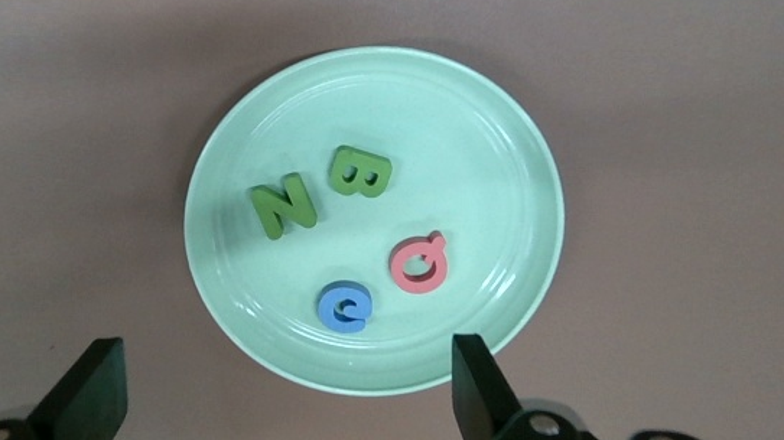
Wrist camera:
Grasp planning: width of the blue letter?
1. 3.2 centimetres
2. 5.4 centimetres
1.
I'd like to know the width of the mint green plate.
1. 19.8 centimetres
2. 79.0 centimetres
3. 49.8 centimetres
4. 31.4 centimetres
1.
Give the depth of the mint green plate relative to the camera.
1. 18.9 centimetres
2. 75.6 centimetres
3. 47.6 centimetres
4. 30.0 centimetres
4.
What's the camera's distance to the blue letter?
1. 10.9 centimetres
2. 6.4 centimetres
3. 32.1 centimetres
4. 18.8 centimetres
3.
